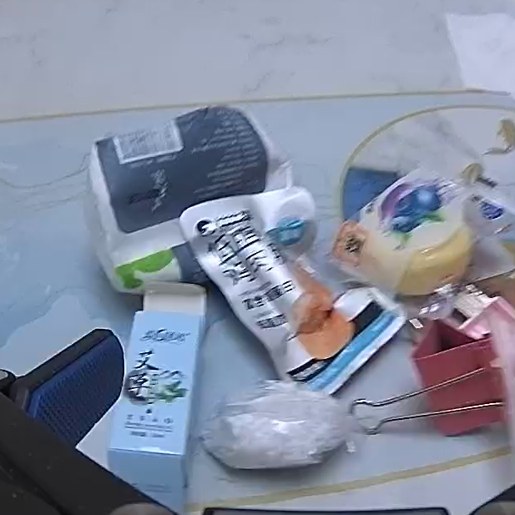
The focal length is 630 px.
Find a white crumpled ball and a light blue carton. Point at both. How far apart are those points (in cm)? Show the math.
White crumpled ball: pixel (273, 421), depth ≈ 23.0 cm
Light blue carton: pixel (158, 394), depth ≈ 24.2 cm
Offset in the image plane ≈ 4.9 cm
Depth offset = 24.2 - 23.0 = 1.2 cm
Distance = √(offset in the image plane² + depth offset²) = √(4.9² + 1.2²) = 5.0 cm
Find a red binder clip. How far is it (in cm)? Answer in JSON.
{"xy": [454, 371], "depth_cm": 24.6}
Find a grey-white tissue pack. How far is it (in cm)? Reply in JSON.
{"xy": [178, 179], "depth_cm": 30.5}
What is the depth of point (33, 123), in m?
0.42
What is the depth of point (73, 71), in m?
0.47
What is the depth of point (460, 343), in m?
0.25
